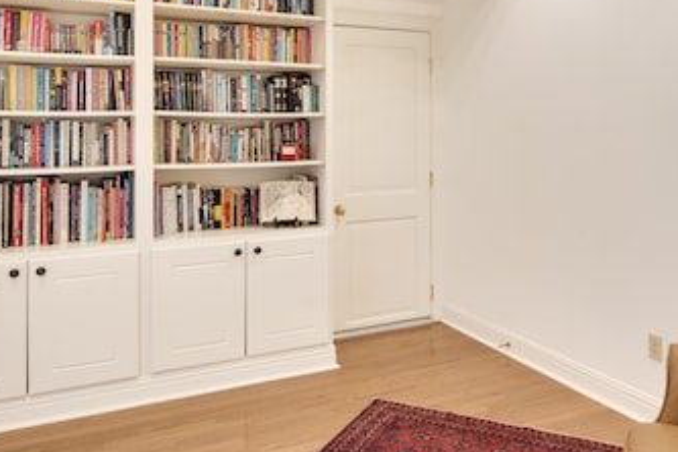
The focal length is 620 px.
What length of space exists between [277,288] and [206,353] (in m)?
0.48

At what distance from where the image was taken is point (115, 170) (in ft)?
10.1

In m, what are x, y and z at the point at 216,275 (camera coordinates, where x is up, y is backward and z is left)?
(-0.24, -3.26, 0.60)

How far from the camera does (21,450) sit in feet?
9.07

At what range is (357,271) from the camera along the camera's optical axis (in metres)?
4.18

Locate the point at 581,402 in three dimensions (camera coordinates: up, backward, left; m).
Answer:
(-0.85, -3.00, -1.18)

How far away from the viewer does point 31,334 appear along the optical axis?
9.67ft

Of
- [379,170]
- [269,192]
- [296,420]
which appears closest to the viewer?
[296,420]

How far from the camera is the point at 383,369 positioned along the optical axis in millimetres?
3536

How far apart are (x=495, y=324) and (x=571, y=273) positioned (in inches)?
30.5

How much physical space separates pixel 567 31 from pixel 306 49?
1444 mm

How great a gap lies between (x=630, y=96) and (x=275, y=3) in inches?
76.0

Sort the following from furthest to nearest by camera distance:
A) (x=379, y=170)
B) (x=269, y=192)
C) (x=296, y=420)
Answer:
(x=379, y=170) > (x=269, y=192) > (x=296, y=420)

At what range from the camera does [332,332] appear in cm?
383

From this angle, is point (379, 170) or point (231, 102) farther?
point (379, 170)

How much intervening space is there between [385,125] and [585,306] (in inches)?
69.9

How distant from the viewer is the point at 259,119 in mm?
3592

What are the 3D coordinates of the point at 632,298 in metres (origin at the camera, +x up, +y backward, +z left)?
(-0.33, -2.80, -1.36)

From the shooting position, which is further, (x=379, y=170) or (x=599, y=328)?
(x=379, y=170)

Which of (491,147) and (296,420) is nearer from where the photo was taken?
(296,420)

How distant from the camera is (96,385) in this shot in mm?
3102

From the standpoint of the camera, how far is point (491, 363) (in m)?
3.57

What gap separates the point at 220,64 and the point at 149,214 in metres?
0.86
